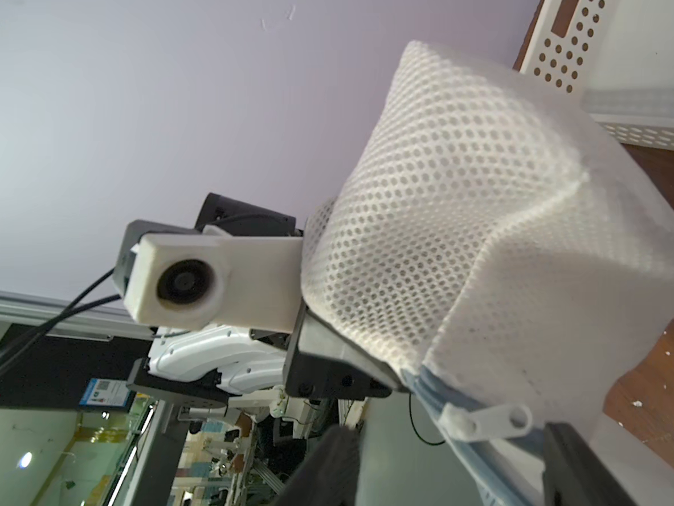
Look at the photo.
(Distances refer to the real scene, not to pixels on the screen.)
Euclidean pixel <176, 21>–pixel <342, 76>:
24 centimetres
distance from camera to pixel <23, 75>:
65 centimetres
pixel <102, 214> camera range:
74 centimetres
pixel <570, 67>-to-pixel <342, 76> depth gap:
26 centimetres
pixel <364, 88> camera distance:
63 centimetres
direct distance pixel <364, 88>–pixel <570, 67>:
35 centimetres
